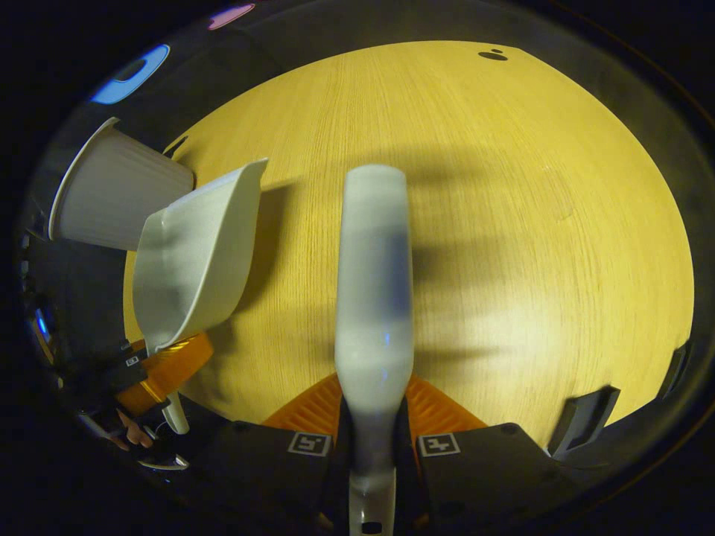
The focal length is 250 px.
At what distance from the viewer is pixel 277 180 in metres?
0.238

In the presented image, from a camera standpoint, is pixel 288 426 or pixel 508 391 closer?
pixel 288 426

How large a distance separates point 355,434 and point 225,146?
0.453m

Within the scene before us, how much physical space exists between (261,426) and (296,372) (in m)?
0.135

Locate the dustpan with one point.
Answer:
(198, 253)

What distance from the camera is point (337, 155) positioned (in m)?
0.214

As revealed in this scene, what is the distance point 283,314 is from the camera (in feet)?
0.679

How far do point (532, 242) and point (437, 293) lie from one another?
0.286 feet

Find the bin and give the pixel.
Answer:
[109,198]

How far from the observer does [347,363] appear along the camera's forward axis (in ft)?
0.310

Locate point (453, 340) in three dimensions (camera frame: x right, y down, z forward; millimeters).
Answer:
(68, 58, 152)

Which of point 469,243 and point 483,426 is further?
point 469,243

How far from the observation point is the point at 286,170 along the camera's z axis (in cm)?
23.6

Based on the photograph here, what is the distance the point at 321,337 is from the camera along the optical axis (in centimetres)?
18.9

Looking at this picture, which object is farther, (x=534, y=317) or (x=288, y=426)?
(x=534, y=317)

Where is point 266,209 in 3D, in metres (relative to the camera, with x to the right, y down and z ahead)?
(-0.098, -0.071, 0.235)

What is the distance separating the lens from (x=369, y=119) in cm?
21.0

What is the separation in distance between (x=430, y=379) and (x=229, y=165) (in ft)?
1.263

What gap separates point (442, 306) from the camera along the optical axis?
159mm
